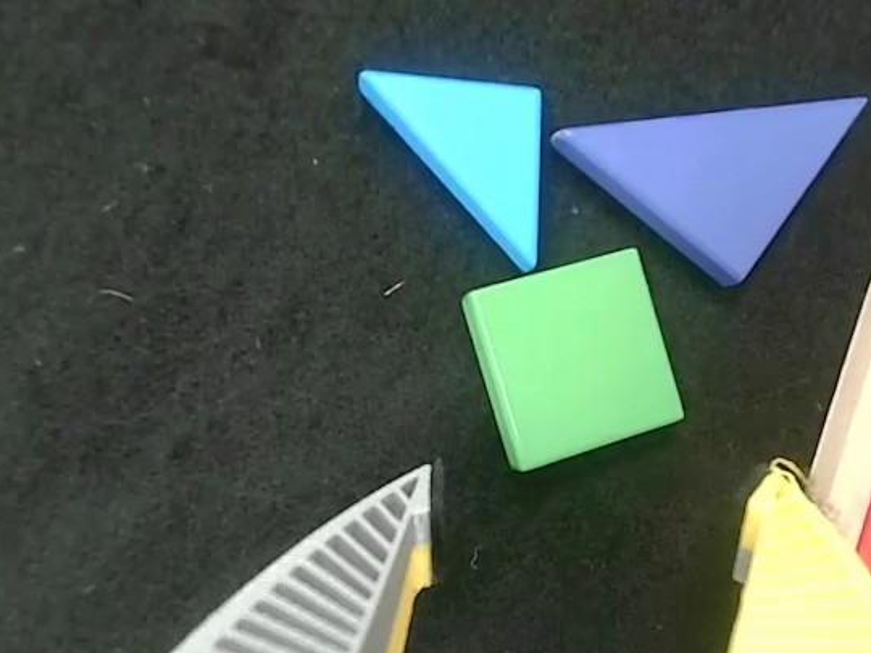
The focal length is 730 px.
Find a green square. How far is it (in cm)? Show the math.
Pixel: (571, 357)
Edges: (547, 270), (598, 447)
Apparent size = √((598 - 547)² + (447 - 270)²) = 184 px
Real size ≈ 3.5 cm
Distance from the camera = focal length · real size / apparent size = 730 · 3.5 / 184 = 13.9 cm
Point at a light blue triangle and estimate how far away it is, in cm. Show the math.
Pixel: (470, 149)
Edges: (438, 178), (537, 89)
Apparent size = √((537 - 438)² + (178 - 89)²) = 133 px
Real size ≈ 2.5 cm
Distance from the camera = focal length · real size / apparent size = 730 · 2.5 / 133 = 13.7 cm
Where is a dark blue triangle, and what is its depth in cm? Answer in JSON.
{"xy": [712, 174], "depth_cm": 14.4}
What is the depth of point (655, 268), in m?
0.15
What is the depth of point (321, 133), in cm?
14.0
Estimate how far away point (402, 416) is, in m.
0.14
